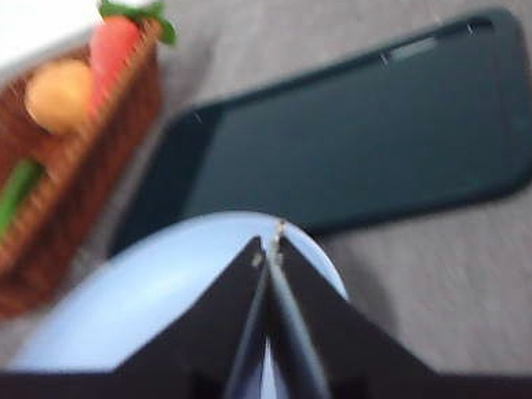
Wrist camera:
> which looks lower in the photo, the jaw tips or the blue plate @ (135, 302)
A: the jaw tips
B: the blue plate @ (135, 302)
B
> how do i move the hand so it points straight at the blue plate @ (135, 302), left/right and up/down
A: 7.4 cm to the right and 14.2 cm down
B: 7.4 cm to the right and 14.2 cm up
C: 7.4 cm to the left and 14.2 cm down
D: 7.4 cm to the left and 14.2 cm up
C
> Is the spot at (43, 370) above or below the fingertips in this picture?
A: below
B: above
A
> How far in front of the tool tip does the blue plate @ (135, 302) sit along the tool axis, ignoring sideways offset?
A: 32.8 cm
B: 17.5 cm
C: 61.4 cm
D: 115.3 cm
B
